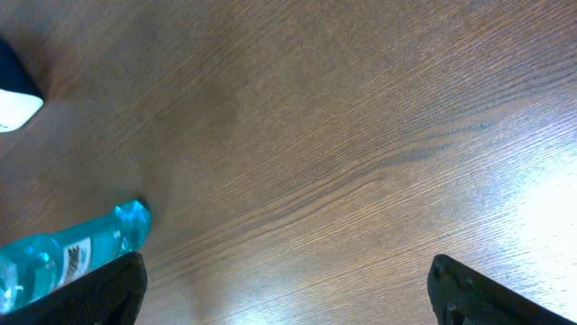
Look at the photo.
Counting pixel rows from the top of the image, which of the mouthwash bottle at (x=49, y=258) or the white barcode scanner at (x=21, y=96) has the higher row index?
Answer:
The mouthwash bottle
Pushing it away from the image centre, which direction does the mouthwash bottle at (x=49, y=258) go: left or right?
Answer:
Left
